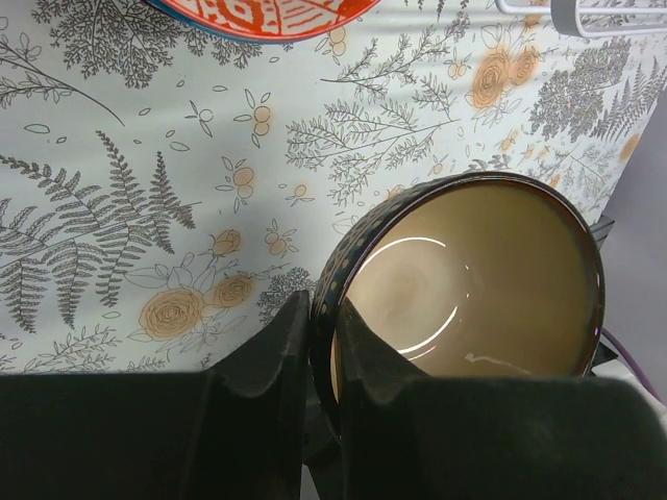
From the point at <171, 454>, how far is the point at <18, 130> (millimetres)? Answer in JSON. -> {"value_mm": 189}
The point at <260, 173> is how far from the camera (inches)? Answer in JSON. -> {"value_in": 9.5}
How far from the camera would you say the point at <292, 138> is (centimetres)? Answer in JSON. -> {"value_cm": 24.2}
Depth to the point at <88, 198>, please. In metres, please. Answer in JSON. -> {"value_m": 0.194}
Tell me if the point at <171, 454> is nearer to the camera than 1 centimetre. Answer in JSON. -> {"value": false}
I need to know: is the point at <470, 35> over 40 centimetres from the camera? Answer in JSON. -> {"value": false}
